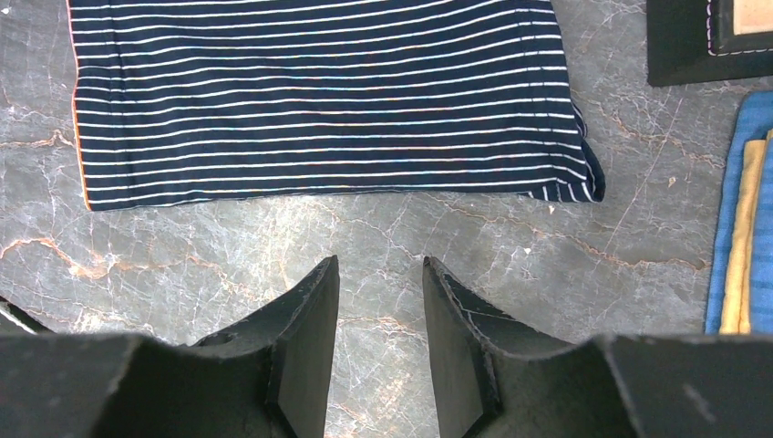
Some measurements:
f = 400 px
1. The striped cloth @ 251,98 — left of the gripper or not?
yes
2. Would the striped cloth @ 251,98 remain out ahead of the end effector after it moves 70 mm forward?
yes
